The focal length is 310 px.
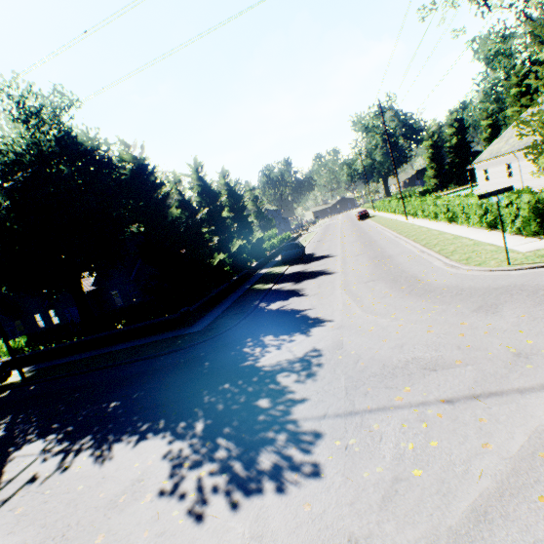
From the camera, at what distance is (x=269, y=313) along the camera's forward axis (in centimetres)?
1394

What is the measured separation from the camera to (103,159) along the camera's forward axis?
19708 mm

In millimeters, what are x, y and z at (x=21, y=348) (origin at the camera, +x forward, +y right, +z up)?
(19286, -15919, -4893)

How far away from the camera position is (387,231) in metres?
29.3

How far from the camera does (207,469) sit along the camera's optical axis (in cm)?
526

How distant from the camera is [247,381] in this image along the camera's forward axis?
317 inches

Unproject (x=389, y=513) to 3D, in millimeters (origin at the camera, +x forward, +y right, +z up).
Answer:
(3642, 1389, -2865)

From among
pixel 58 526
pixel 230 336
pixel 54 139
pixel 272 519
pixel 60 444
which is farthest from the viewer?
pixel 54 139

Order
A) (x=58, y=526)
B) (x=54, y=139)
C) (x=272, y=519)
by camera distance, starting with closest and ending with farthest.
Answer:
(x=272, y=519) → (x=58, y=526) → (x=54, y=139)

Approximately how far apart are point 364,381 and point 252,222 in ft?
89.2

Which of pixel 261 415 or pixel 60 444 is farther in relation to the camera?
pixel 60 444

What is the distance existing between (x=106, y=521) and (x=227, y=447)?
2.13 m

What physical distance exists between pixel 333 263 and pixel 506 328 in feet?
47.9

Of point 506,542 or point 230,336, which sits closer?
point 506,542

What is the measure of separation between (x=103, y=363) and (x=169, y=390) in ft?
22.4

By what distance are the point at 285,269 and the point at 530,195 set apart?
15626 mm

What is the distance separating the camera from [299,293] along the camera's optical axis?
15880 millimetres

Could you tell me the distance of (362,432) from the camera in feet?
16.6

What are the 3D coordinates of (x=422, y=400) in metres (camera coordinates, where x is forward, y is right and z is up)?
(5.41, 2.61, -2.23)

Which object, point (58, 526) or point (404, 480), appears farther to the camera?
point (58, 526)

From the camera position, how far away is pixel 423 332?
7788 millimetres

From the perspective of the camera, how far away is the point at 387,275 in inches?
559

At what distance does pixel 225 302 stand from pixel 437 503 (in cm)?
1629
